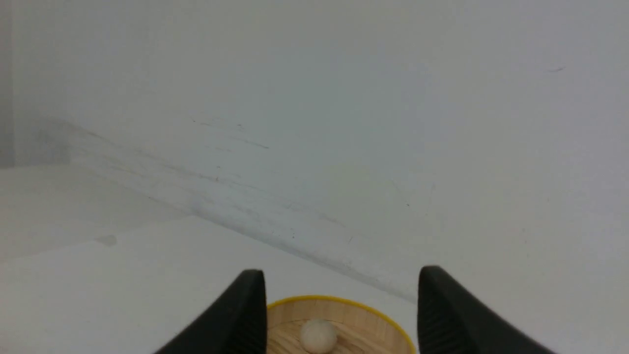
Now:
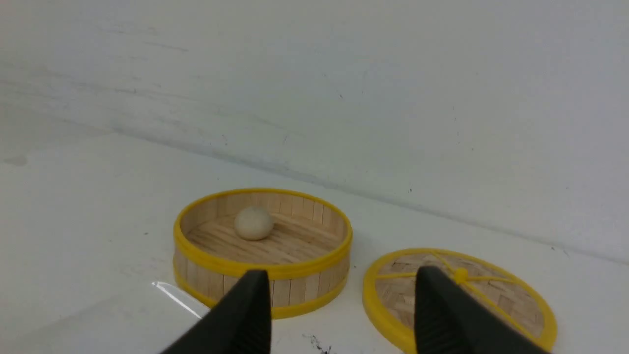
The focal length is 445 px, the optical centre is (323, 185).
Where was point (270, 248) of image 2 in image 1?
out of view
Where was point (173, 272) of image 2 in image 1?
out of view
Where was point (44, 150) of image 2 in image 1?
[131, 229]
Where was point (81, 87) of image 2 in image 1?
[170, 171]
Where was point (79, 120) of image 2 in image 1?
[164, 199]
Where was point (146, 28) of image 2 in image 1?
[234, 127]
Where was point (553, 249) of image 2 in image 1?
out of view
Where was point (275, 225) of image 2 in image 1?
[338, 338]
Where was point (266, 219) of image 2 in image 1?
[330, 333]
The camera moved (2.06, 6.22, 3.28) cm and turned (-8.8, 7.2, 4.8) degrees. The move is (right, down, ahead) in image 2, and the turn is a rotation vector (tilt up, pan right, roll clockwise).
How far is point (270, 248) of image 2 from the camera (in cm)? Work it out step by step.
Same point in image 1: out of view, so can't triangulate
Depth by eye ≈ 57.1 cm
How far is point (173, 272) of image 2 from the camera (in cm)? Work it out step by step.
Same point in image 1: out of view, so can't triangulate
Depth by eye ≈ 55.1 cm
